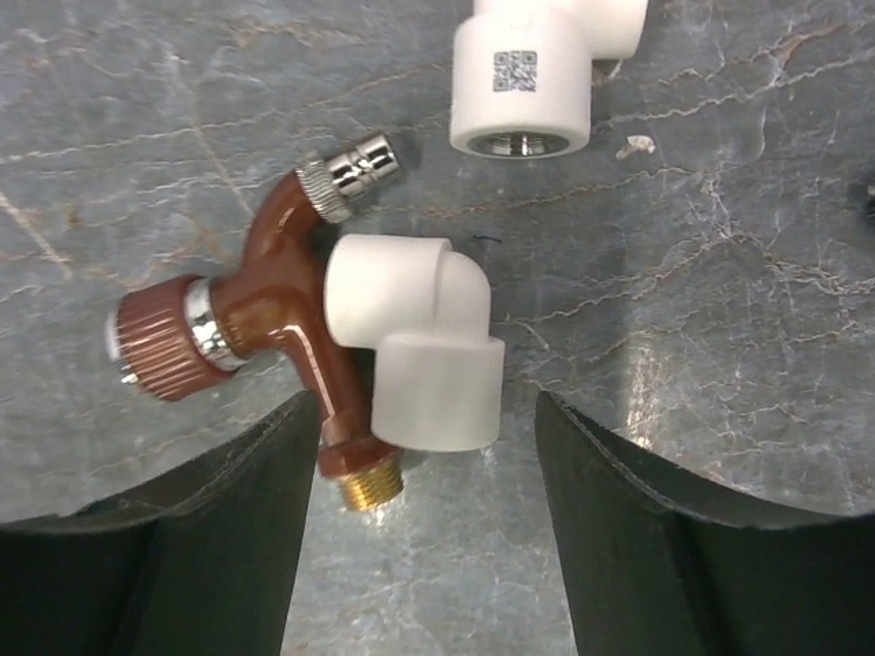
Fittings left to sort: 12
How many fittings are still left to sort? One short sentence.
There are 12 fittings left to sort.
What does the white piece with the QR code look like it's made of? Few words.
White plastic with a metal threaded insert
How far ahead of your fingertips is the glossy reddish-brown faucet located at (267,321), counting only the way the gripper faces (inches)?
1.0 inches.
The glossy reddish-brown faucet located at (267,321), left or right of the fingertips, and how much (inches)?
Left: 1.9 inches.
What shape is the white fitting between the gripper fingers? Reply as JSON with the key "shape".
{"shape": "L-shaped elbow"}
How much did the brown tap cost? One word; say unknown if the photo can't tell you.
Unknown
